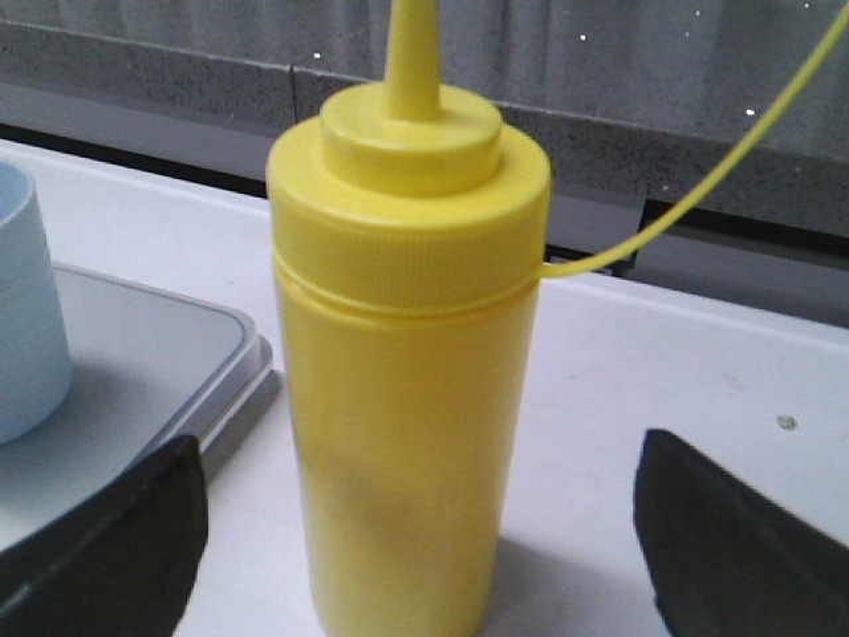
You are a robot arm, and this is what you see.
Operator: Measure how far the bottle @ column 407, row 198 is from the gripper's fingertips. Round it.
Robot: 5 centimeters
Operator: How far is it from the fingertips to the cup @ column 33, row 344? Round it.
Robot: 17 centimeters
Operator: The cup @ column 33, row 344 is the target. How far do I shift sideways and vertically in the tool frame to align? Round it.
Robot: left 13 centimeters / down 2 centimeters
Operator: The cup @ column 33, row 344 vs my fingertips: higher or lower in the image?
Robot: higher
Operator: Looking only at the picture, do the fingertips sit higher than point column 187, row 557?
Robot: yes
